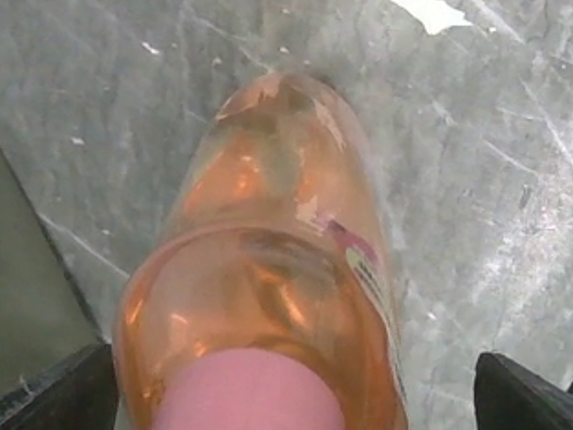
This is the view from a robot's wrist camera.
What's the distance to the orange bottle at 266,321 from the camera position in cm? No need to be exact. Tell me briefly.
Depth: 12 cm.
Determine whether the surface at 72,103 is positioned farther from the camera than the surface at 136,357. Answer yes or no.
yes
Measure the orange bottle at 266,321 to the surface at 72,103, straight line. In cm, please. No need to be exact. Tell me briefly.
roughly 19 cm
